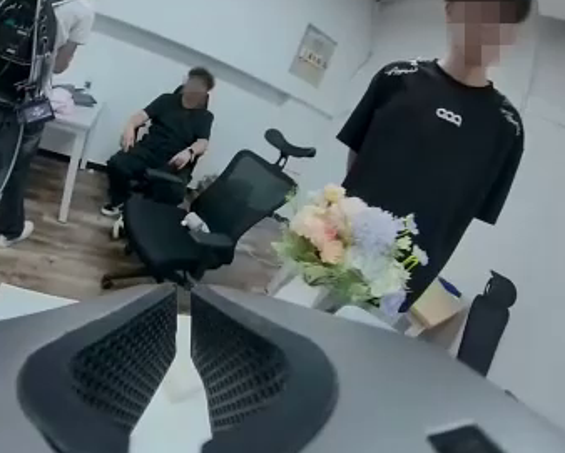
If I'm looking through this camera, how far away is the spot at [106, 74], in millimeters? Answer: Roughly 1512 millimeters.
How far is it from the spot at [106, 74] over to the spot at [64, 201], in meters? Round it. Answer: Roughly 1.22 meters.
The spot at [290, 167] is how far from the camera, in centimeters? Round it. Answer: Roughly 290 centimeters.
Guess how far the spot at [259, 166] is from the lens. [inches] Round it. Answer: Roughly 60 inches.
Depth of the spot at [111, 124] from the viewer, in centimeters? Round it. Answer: Roughly 179 centimeters.
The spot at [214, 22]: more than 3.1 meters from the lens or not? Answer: No.
